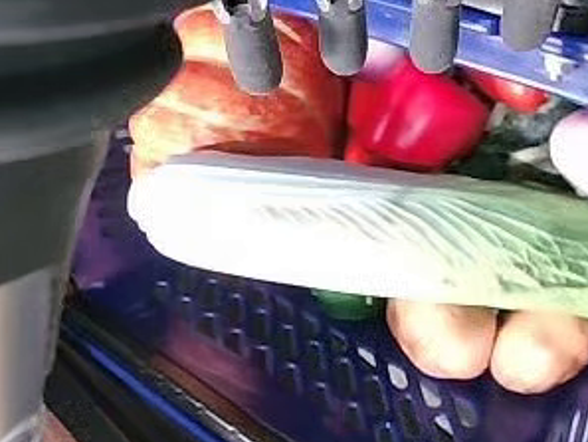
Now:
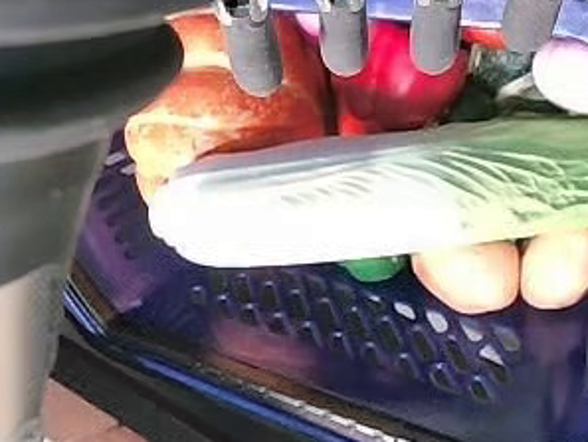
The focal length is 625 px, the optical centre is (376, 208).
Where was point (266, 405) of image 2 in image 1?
[199, 423]
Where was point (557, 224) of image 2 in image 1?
[542, 304]
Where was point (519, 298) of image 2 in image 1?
[487, 372]
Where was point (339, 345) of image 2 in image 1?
[290, 378]
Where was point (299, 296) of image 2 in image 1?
[264, 316]
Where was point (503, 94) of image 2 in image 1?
[516, 159]
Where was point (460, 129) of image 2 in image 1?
[462, 182]
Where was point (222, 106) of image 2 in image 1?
[232, 104]
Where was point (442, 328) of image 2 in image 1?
[401, 384]
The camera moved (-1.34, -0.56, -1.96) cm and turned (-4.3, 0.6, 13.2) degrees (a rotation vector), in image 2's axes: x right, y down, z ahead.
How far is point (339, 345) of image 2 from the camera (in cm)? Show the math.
In image 1: (290, 378)
Lens distortion: small
With the camera's turn undone = (290, 378) rotated by (4.3, -0.6, -13.2) degrees = (320, 345)
Parallax in x = 320 - 339 = -19 px
Pixels from centre = 320 - 376 = -56 px
Depth = (focal length * move right - pixels from centre * move ahead) / parallax = (625 * (-1.34) - (-56) * (-1.96)) / (-19) = (-837.5 - 109.76) / (-19) = -947.26 / (-19) = 49.9 cm
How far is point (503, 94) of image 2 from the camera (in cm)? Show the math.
In image 1: (516, 159)
Lens distortion: small
With the camera's turn undone = (516, 159) rotated by (4.3, -0.6, -13.2) degrees = (490, 82)
Parallax in x = 490 - 503 = -13 px
Pixels from centre = 490 - 376 = 114 px
Depth = (focal length * move right - pixels from centre * move ahead) / parallax = (625 * (-1.34) - 114 * (-1.96)) / (-13) = (-837.5 - (-223.44)) / (-13) = -614.06 / (-13) = 47.2 cm
